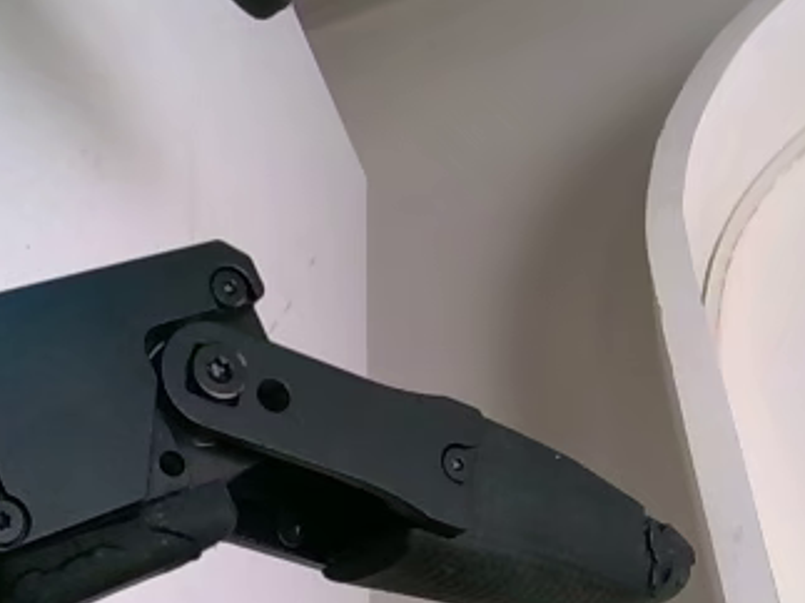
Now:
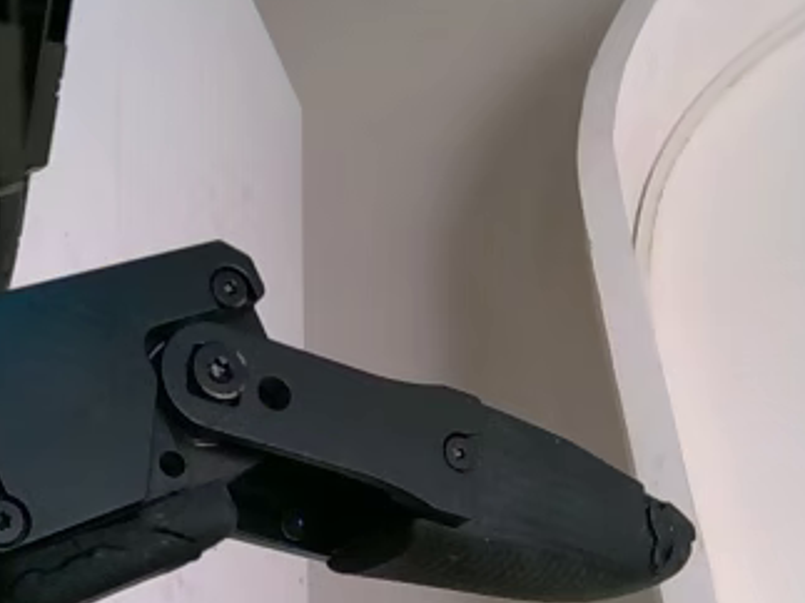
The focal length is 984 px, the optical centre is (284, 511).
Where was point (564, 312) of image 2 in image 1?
[632, 377]
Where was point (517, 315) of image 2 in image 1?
[583, 378]
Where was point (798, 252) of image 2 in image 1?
out of view
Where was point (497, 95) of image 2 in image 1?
[563, 162]
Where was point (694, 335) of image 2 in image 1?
[766, 401]
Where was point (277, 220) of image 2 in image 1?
[343, 280]
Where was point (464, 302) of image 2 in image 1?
[529, 365]
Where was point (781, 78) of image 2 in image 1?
out of view
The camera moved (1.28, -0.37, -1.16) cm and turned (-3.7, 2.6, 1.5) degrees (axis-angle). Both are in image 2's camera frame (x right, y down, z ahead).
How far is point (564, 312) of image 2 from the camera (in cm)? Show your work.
Same point in image 1: (632, 377)
Lens distortion: small
Corrected for the turn = (632, 377) rotated by (3.7, -2.6, -1.5) degrees = (582, 306)
Parallax in x = 582 − 564 = 18 px
Pixels from centre = 582 − 284 = 298 px
Depth = (focal length × move right − pixels from centre × move ahead) ÷ parallax = (984 × 1.28 − 298 × (-1.16)) ÷ 18 = (1259.52 − (-345.68)) ÷ 18 = 1605.2 ÷ 18 = 89.2 cm
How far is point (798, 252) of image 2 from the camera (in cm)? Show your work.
Same point in image 1: out of view, so can't triangulate
Depth by eye ≈ 88.1 cm
